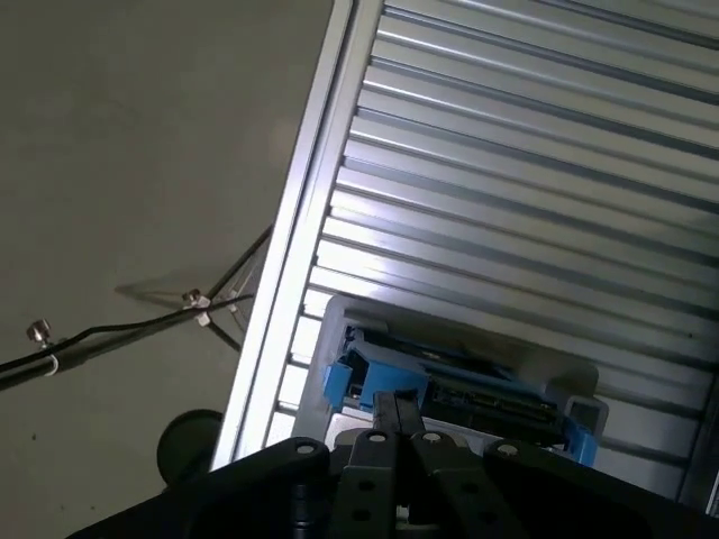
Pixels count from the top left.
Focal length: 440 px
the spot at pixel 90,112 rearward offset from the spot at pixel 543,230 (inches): 31
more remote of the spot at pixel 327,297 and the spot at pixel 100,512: spot at pixel 100,512
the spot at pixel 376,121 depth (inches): 13
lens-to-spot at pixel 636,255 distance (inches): 13
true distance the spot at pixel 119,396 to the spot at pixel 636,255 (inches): 50
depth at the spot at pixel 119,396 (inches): 46
